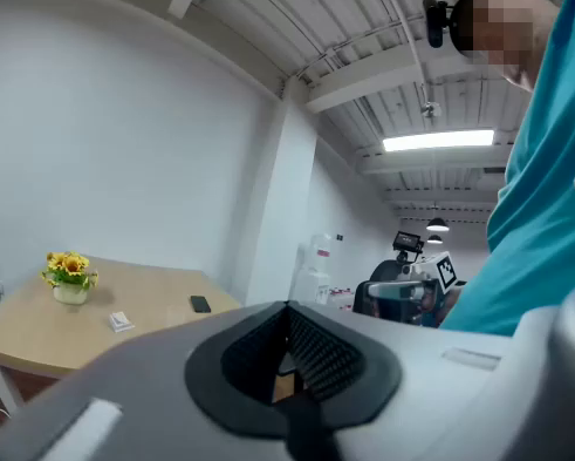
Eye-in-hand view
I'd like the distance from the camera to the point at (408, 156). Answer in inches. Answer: 97.1 inches.
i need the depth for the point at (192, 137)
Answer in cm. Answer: 113.3 centimeters.
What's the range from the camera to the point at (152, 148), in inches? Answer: 37.3 inches.
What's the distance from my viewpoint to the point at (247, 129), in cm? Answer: 146.6 centimeters.
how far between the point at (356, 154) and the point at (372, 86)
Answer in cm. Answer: 183.2 centimeters.
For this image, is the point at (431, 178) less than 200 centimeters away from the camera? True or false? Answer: False.
